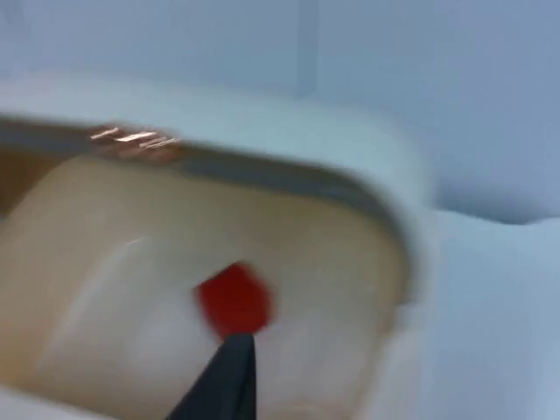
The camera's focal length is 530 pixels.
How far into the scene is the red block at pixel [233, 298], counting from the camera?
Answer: approx. 0.48 m
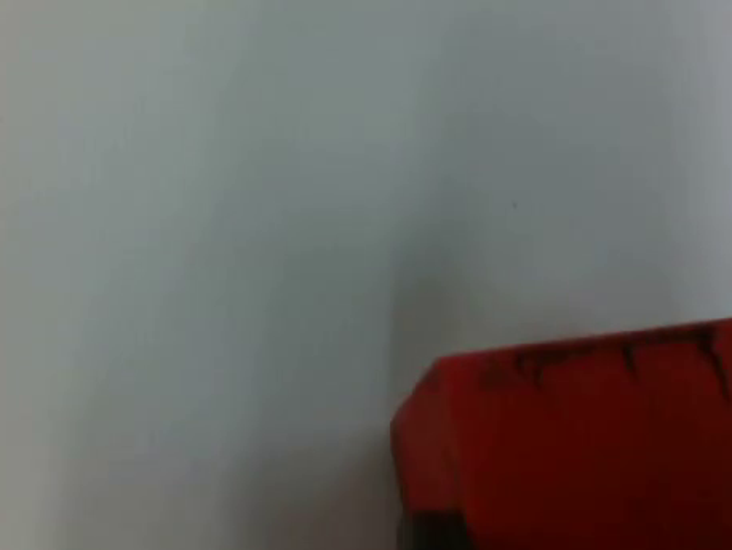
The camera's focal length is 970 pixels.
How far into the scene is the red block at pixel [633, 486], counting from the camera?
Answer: approx. 0.11 m
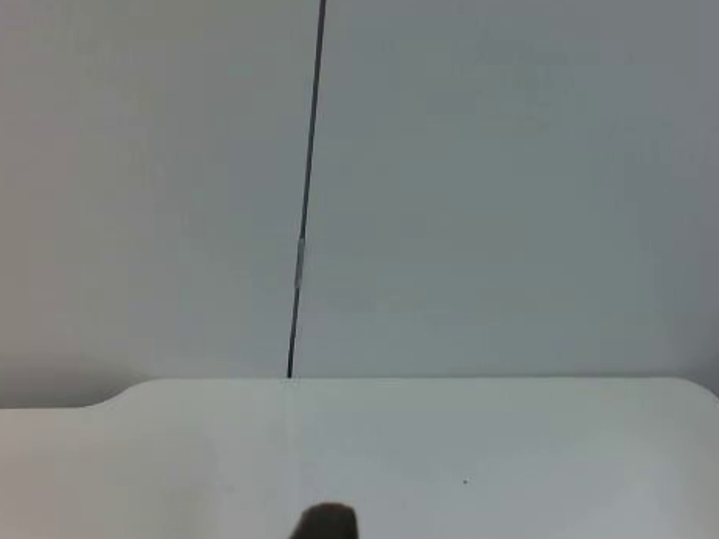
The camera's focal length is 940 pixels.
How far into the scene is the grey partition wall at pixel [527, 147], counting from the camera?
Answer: approx. 0.64 m
